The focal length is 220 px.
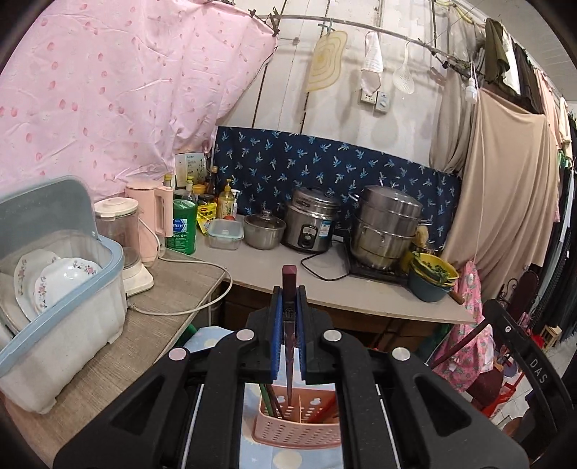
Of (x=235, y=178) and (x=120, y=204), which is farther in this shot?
(x=235, y=178)

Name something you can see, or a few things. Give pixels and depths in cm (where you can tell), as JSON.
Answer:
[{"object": "blue-rimmed dish rack", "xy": [61, 307]}, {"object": "blender", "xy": [122, 245]}, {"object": "pink perforated utensil basket", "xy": [295, 429]}, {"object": "dark red chopstick", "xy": [289, 346], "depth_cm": 11.5}]

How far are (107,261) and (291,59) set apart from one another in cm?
134.2

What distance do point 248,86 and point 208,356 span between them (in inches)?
54.90

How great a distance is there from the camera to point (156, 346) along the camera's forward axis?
35.5 cm

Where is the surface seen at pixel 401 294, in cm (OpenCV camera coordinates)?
(46.3, 25.0, 80.9)

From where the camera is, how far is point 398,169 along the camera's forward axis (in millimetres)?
1061

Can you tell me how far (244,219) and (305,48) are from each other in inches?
42.91

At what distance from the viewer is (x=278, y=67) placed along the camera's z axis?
1.05 m

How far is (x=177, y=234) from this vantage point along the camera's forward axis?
0.71 metres

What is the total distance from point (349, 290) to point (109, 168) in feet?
3.01

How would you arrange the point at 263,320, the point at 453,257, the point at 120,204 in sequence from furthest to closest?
the point at 453,257 > the point at 120,204 > the point at 263,320

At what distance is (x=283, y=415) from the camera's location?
0.939 ft

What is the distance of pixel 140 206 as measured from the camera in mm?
535

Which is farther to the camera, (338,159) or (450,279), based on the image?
(338,159)

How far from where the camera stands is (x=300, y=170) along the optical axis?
3.752ft

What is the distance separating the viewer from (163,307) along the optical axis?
0.46 m

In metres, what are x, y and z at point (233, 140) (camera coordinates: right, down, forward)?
(-0.309, -0.520, 1.137)
